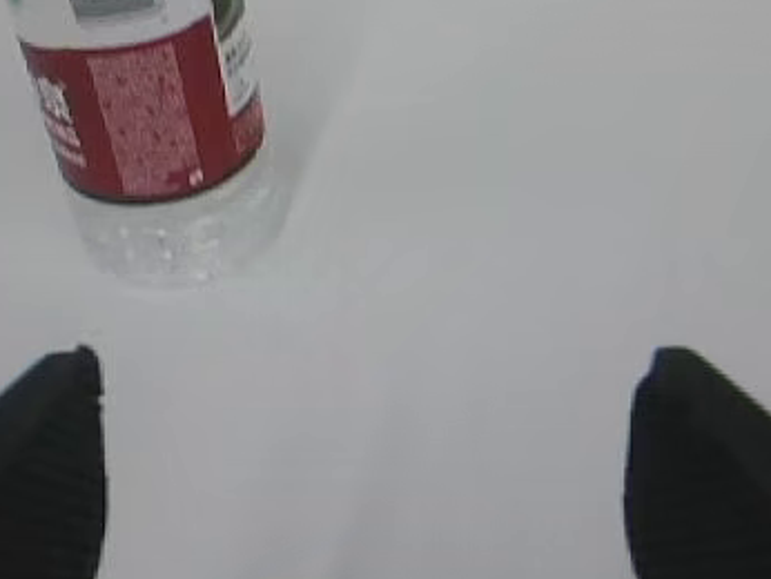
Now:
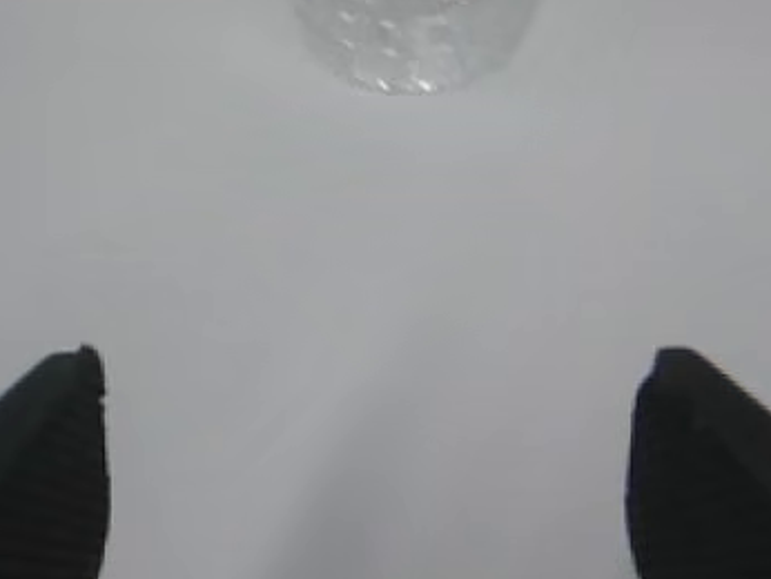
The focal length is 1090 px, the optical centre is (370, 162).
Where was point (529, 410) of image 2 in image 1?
[309, 552]
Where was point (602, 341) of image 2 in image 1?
[365, 481]
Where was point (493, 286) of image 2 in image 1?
[272, 448]
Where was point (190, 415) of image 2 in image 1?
out of view
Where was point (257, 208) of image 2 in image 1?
hidden
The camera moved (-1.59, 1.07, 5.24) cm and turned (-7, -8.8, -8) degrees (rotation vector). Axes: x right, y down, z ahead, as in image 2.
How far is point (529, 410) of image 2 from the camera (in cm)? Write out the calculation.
Same point in image 1: (309, 552)
Lens distortion: small
With the camera's turn undone = (309, 552) rotated by (7, 8.8, 8) degrees = (433, 407)
Disparity in x = 433 - 529 = -96 px
Pixels from centre = 433 - 370 = 63 px
Depth = (focal length * move right - pixels from centre * move ahead) / disparity = (1090 * (-1.59) - 63 * 5.24) / (-96) = (-1733.1 - 330.12) / (-96) = -2063.22 / (-96) = 21.5 cm
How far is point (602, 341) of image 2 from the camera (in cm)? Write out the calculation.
Same point in image 1: (365, 481)
Lens distortion: small
With the camera's turn undone = (365, 481) rotated by (7, 8.8, 8) degrees = (496, 351)
Disparity in x = 496 - 602 = -106 px
Pixels from centre = 496 - 370 = 126 px
Depth = (focal length * move right - pixels from centre * move ahead) / disparity = (1090 * (-1.59) - 126 * 5.24) / (-106) = (-1733.1 - 660.24) / (-106) = -2393.34 / (-106) = 22.6 cm
